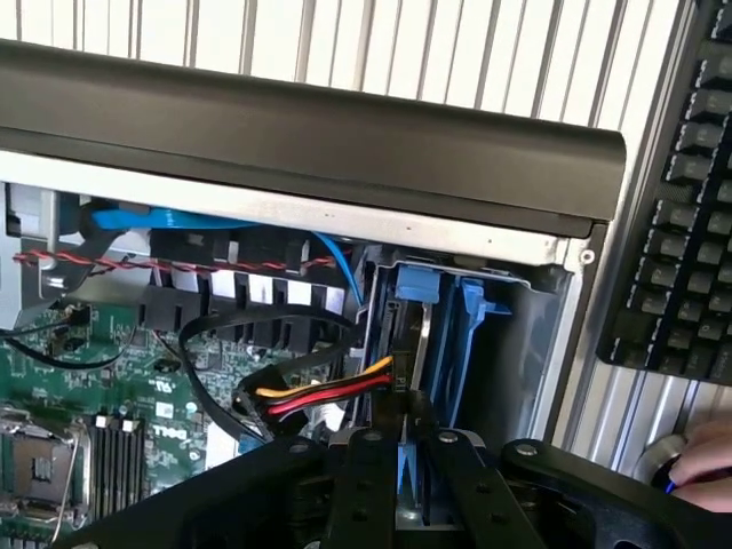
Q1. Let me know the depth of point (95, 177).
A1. 158 mm

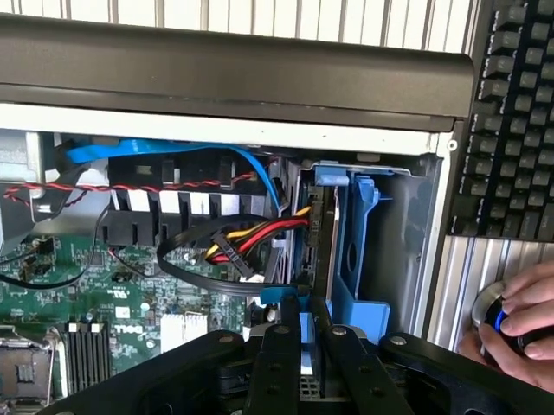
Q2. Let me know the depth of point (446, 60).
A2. 156 mm

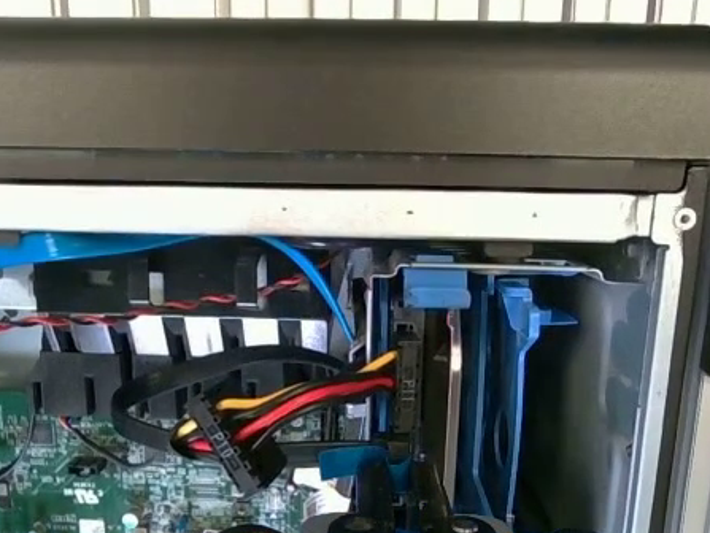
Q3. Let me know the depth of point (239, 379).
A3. 230 mm

